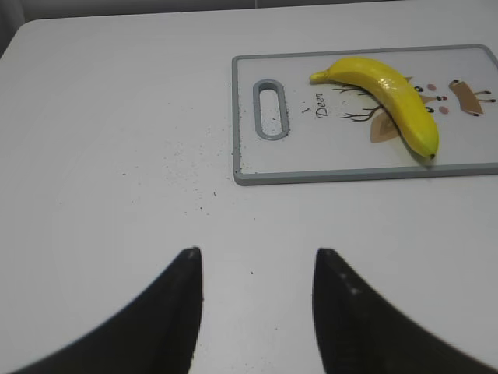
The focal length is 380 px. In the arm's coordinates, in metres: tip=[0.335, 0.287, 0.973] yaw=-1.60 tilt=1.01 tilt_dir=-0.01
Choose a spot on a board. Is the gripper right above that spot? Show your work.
Board: at (351, 160)
Spot straight below the gripper: below the image
Offset right in the image ≈ 0.097 m
Offset up in the image ≈ 0.218 m
Image right, in the arm's axes = (cos(yaw), sin(yaw)) = (cos(-1.60), sin(-1.60)) = (-0.029, -1.000)
Image up, in the arm's axes = (-sin(yaw), cos(yaw)) = (1.000, -0.029)
Move = offset right * image right + offset up * image up = 0.097 * (-0.029, -1.000) + 0.218 * (1.000, -0.029) = (0.215, -0.103) m
Goal = tip + move = (0.335, 0.287) + (0.215, -0.103) = (0.550, 0.184) m
Length of the move = sqrt(0.215^2 + (-0.103)^2) = 0.238 m
Lined up (within 0.02 m)? 0.238 >= 0.02, so no
